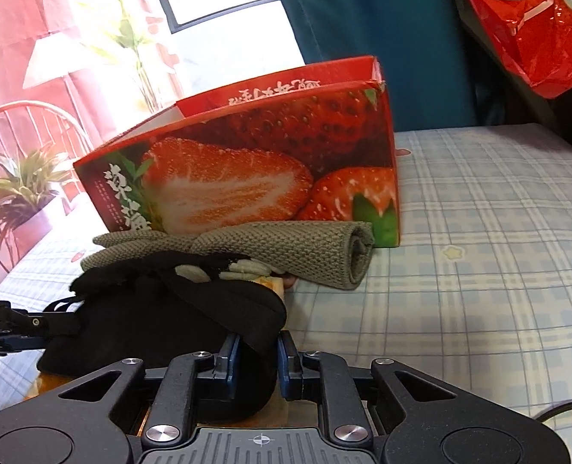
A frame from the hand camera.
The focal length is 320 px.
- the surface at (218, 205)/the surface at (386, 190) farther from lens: surface at (218, 205)
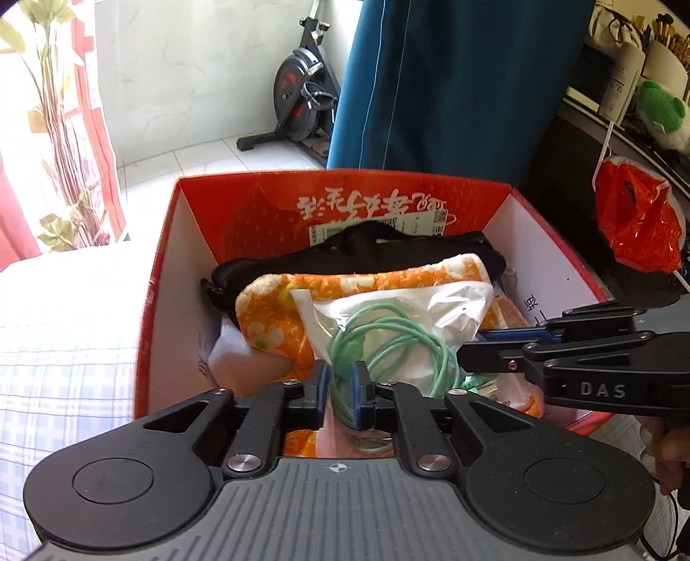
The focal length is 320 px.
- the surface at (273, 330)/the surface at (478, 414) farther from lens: surface at (273, 330)
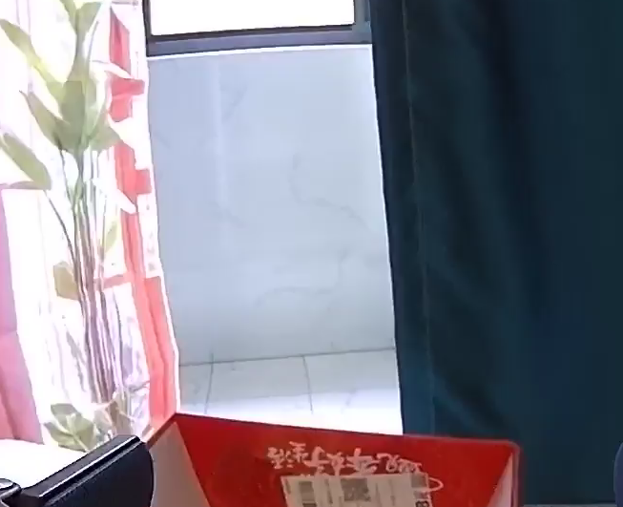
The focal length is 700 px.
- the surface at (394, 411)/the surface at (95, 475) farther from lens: surface at (394, 411)
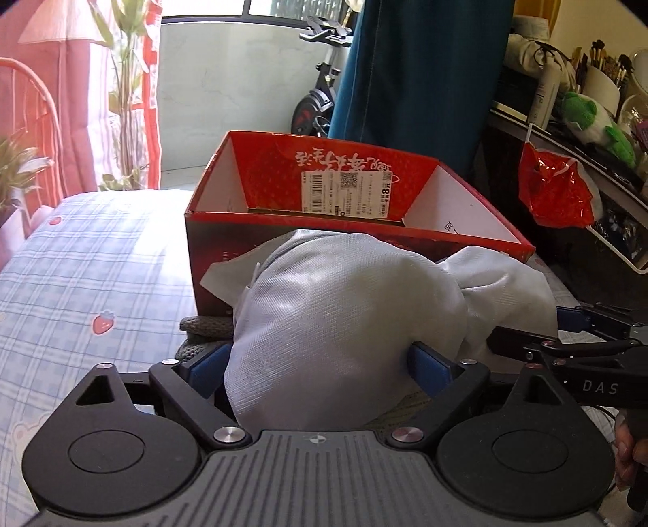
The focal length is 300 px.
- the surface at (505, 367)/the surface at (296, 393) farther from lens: surface at (505, 367)
